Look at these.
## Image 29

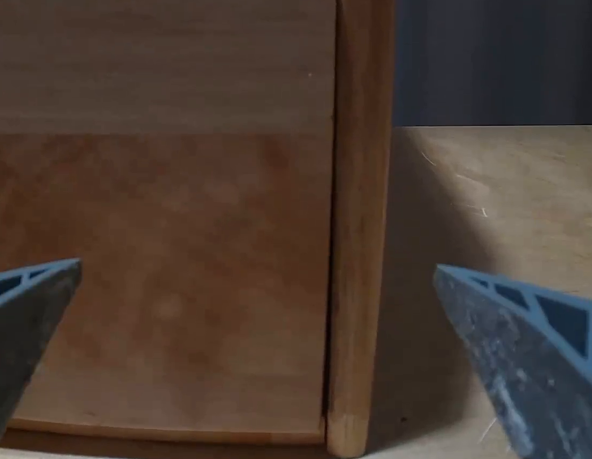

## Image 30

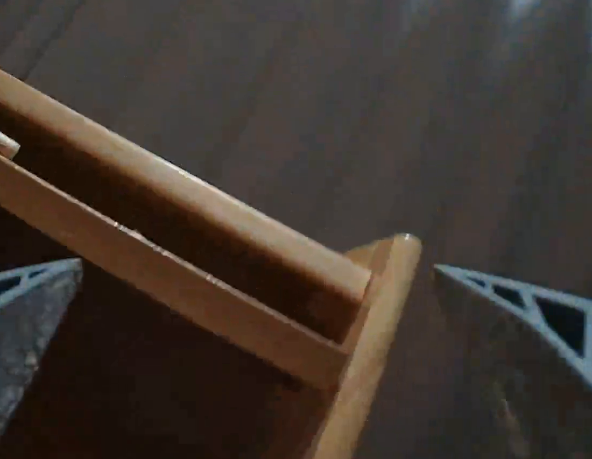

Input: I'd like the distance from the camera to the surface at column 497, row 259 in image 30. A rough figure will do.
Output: 112 cm
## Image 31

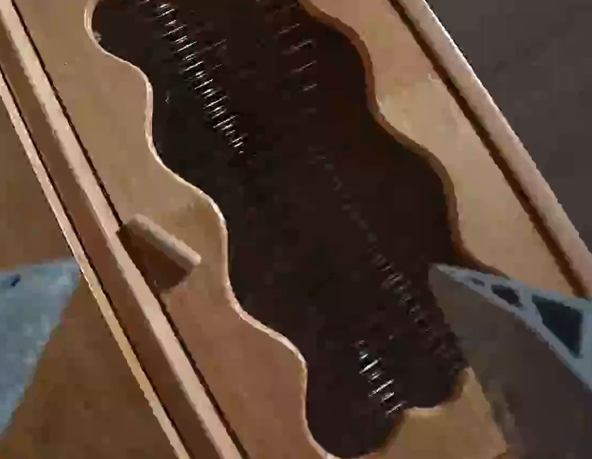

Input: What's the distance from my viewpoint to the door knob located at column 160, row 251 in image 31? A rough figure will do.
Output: 26 cm
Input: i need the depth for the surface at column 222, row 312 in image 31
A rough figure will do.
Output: 27 cm
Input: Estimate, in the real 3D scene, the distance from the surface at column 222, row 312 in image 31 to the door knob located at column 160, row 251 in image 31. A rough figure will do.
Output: 4 cm
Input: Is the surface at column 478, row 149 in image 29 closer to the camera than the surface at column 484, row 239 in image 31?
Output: no
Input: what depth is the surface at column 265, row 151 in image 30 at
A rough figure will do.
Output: 112 cm
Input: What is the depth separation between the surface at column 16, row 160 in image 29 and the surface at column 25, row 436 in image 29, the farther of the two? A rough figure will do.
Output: 6 cm
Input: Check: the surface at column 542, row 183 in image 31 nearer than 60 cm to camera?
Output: yes
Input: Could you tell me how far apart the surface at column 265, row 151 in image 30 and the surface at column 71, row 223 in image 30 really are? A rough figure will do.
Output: 94 cm
